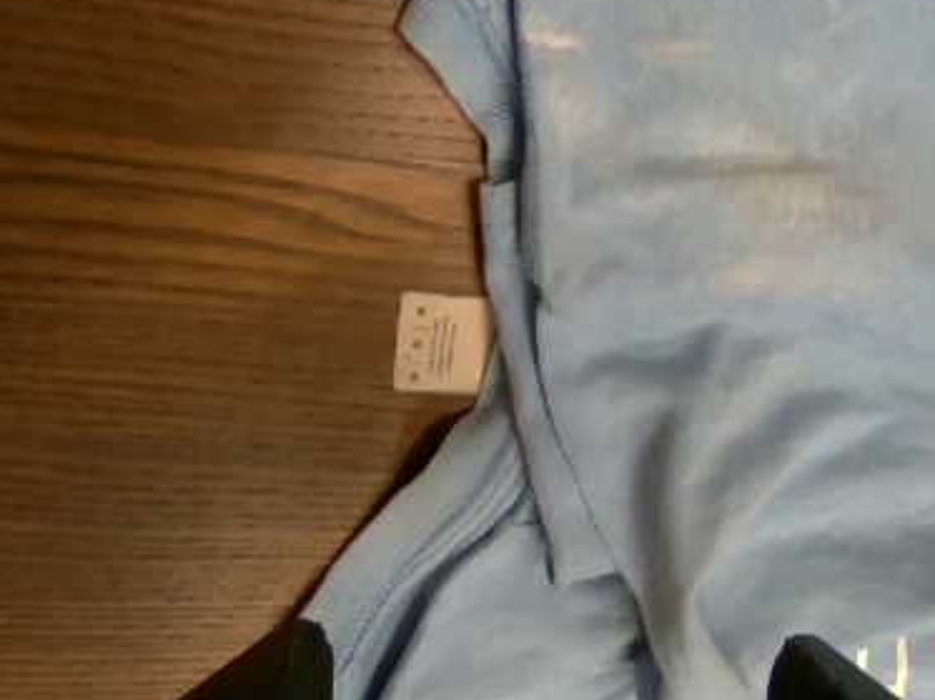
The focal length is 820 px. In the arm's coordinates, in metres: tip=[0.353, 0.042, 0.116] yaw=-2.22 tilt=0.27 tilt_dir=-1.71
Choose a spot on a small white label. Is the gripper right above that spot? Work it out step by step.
Small white label: pixel (444, 322)
Going straight down, the gripper lands at: (440, 356)
Gap right in the image ≈ 0.001 m
Gap up in the image ≈ 0.008 m
Image right, in the arm's axes = (cos(yaw), sin(yaw)) = (cos(-2.22), sin(-2.22)) = (-0.605, -0.797)
Image up, in the arm's axes = (-sin(yaw), cos(yaw)) = (0.797, -0.605)
Move = gap right × image right + gap up × image up = 0.001 × (-0.605, -0.797) + 0.008 × (0.797, -0.605) = (0.006, -0.006) m
Goal = tip + move = (0.353, 0.042) + (0.006, -0.006) = (0.359, 0.036) m
Distance to move = √(0.006² + (-0.006)²) = 0.008 m
Lined up (within 0.02 m)? 0.008 < 0.02, so yes
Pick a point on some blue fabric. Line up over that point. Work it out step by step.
Blue fabric: pixel (918, 407)
Going straight down, the gripper lands at: (440, 356)
Gap right in the image ≈ 0.146 m
Gap up in the image ≈ -0.026 m
Image right, in the arm's axes = (cos(yaw), sin(yaw)) = (cos(-2.22), sin(-2.22)) = (-0.605, -0.797)
Image up, in the arm's axes = (-sin(yaw), cos(yaw)) = (0.797, -0.605)
Move = gap right × image right + gap up × image up = 0.146 × (-0.605, -0.797) + (-0.026) × (0.797, -0.605) = (-0.109, -0.101) m
Goal = tip + move = (0.353, 0.042) + (-0.109, -0.101) = (0.244, -0.059) m
Distance to move = √((-0.109)² + (-0.101)²) = 0.149 m
Lined up already (within 0.02 m)? 0.149 ≥ 0.02, so no
